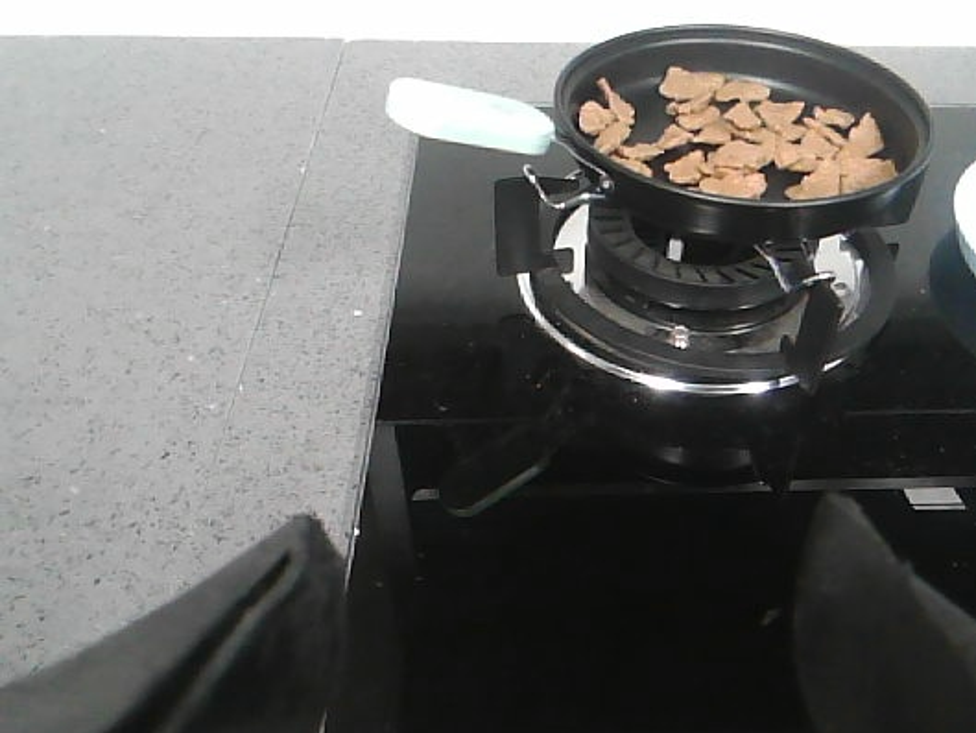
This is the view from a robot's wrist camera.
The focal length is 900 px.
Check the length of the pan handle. 0.062 m.
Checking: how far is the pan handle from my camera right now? 0.327 m.
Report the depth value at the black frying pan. 0.410 m.
